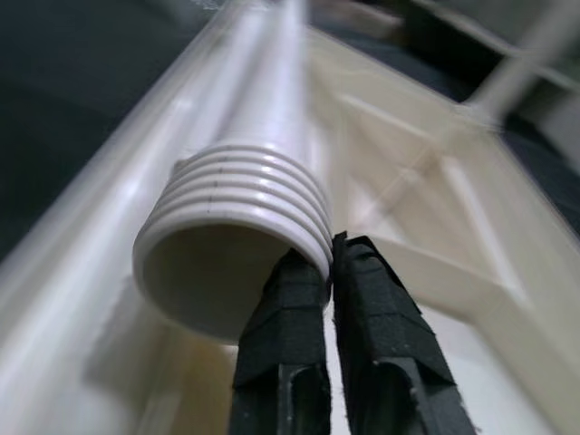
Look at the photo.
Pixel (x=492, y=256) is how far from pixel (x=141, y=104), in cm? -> 27.0 centimeters
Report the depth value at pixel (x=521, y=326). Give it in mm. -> 232 millimeters
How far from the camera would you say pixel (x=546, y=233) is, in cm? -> 32.0 centimeters
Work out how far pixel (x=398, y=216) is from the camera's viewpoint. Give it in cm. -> 26.6 centimeters
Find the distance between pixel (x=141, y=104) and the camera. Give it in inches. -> 9.6 inches
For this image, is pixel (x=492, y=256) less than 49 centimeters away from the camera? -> yes
